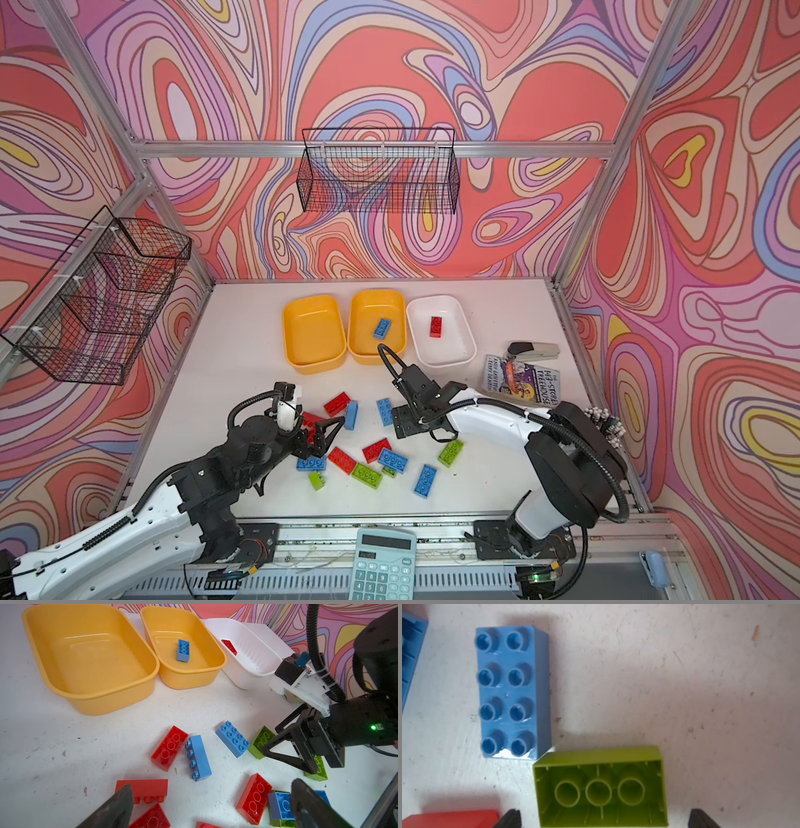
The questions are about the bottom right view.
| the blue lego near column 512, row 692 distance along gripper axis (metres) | 0.037 |
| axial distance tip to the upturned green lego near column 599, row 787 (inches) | 0.7 |
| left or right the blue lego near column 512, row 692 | left |
